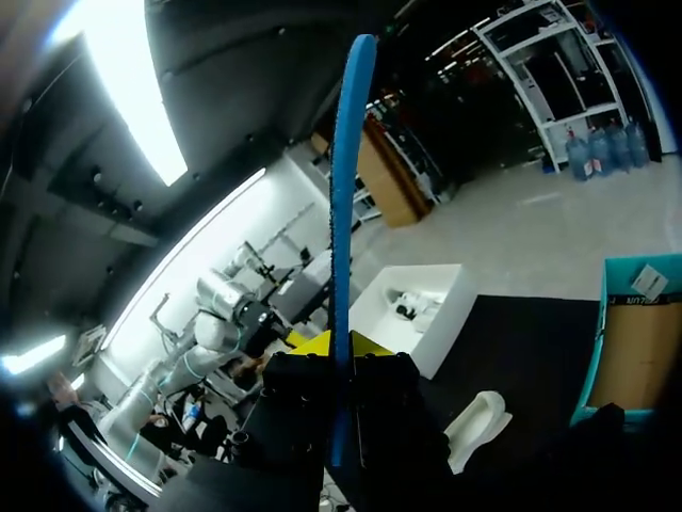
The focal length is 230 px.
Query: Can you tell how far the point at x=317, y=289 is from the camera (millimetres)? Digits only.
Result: 1720
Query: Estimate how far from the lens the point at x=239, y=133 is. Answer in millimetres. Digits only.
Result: 3786
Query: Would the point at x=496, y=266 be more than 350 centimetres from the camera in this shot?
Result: no
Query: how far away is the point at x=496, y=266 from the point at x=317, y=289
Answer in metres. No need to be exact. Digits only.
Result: 1.48
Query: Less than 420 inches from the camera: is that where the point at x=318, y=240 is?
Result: yes
